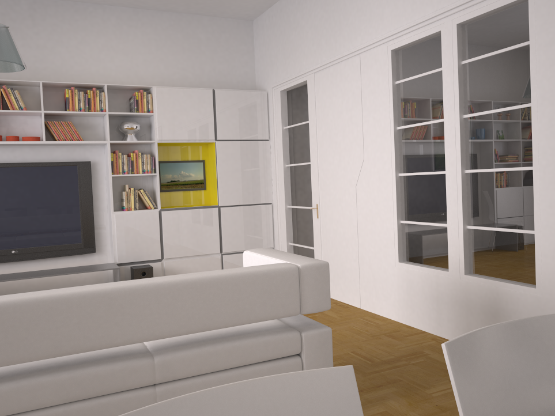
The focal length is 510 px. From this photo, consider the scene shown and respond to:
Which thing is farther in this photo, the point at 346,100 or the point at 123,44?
the point at 123,44

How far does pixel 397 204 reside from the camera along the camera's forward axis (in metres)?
4.45

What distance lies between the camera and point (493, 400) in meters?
1.10

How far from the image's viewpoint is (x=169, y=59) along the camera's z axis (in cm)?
649

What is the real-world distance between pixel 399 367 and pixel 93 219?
404cm

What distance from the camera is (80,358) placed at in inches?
91.2

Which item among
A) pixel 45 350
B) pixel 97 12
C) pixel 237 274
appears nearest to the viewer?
pixel 45 350

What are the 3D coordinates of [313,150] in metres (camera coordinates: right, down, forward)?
(0.40, -0.64, 5.68)

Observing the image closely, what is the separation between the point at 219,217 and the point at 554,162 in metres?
4.17

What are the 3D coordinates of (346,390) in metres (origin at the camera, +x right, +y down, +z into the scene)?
(0.13, 0.34, 0.96)

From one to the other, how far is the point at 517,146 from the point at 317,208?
8.59ft

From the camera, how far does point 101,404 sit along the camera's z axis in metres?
2.22

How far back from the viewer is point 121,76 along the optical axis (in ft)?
20.5

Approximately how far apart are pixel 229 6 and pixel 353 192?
304cm

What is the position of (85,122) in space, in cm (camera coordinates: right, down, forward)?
(-226, -100, 600)

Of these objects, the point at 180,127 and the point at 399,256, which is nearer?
the point at 399,256

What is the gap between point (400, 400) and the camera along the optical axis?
2936 mm

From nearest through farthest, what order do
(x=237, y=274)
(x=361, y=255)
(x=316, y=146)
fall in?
(x=237, y=274) → (x=361, y=255) → (x=316, y=146)

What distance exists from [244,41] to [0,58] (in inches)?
148

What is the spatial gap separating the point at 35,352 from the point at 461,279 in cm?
291

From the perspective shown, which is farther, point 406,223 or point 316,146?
point 316,146

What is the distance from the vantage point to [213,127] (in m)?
6.36

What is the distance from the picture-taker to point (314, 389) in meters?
0.95
